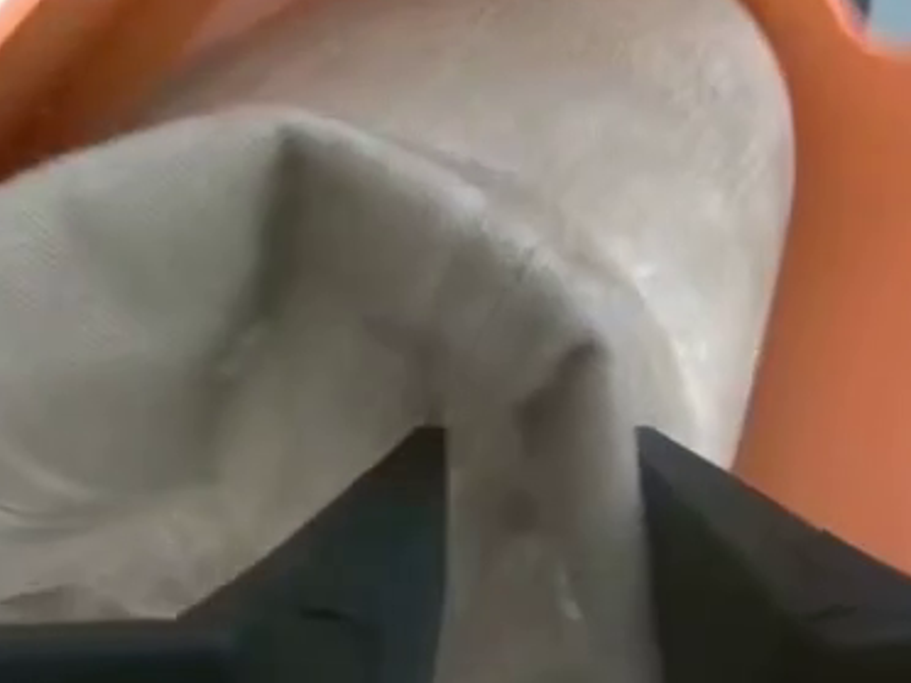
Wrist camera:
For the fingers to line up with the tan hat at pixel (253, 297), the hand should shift 38 mm left.
